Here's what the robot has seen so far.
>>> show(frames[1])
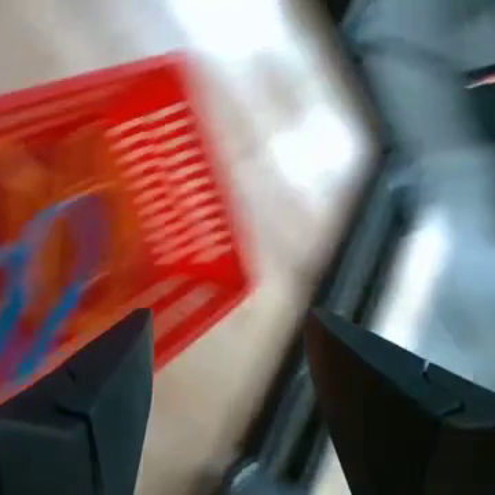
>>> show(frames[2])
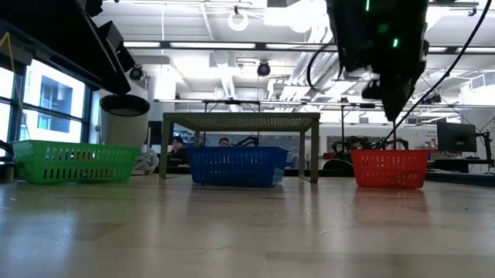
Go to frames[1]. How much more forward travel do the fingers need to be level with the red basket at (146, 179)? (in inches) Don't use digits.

Five inches

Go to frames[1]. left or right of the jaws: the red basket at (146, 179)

Left

